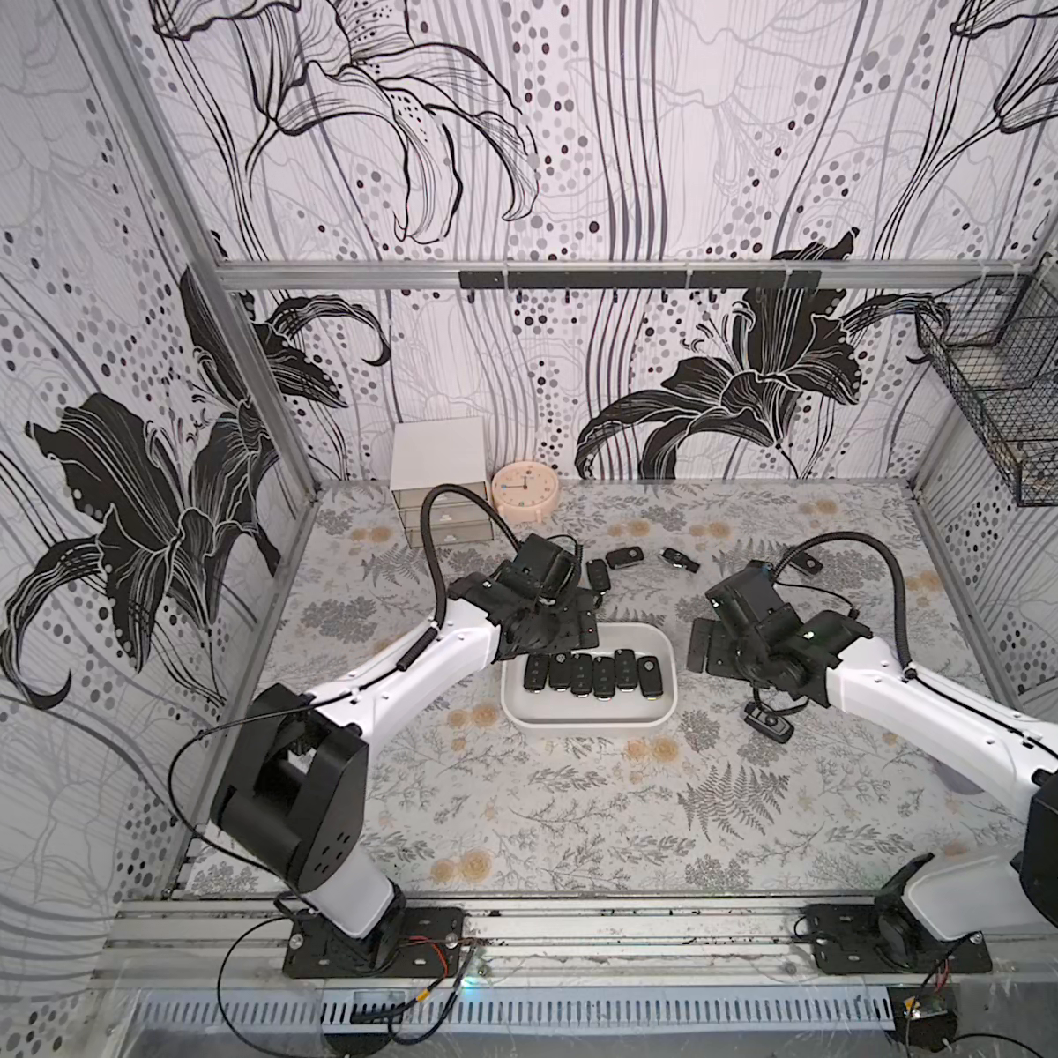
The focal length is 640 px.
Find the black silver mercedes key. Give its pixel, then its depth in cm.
(672, 554), 111.0 cm
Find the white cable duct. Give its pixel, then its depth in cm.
(154, 1012), 72.0 cm
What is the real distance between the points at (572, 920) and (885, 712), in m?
0.47
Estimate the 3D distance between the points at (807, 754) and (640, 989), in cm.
36.7
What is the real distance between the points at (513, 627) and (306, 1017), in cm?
51.0
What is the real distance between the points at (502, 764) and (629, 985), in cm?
30.2
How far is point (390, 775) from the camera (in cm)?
88.5
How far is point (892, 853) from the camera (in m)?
0.81
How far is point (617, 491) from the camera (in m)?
1.23
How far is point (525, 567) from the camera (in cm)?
68.4
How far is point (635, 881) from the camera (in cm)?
79.7
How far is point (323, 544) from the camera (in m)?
1.15
